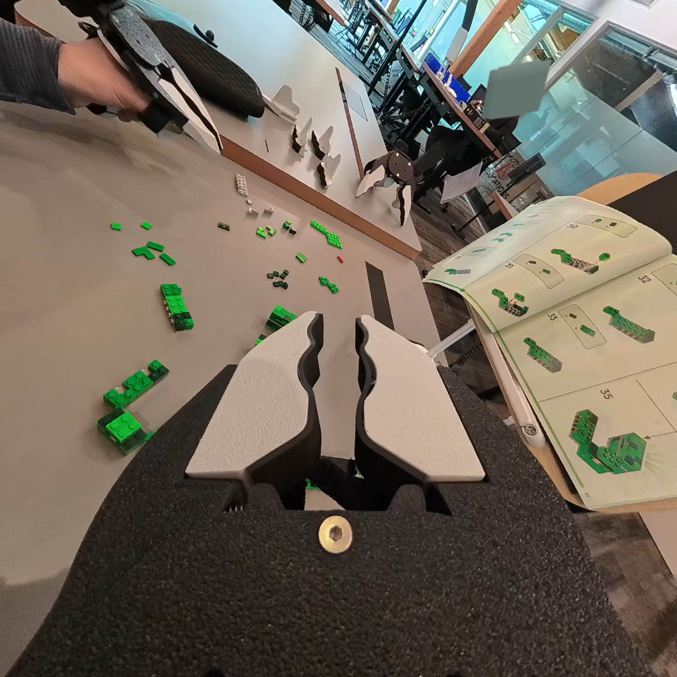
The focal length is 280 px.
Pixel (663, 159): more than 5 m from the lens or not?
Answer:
no
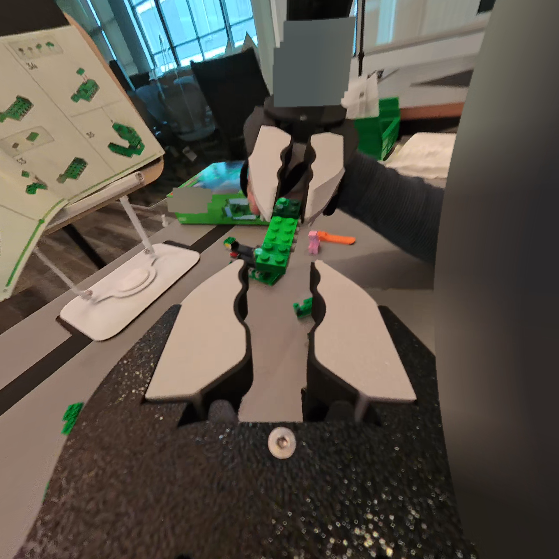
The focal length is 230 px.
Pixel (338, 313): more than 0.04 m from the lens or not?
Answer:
yes
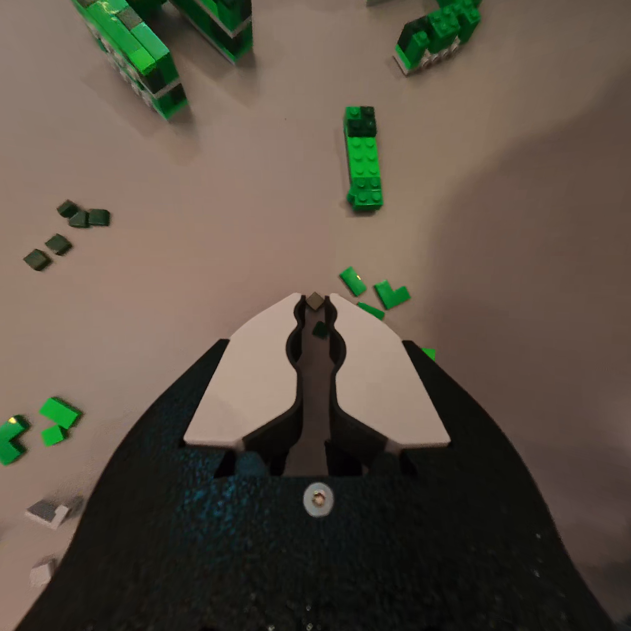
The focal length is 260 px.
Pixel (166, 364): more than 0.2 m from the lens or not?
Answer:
no
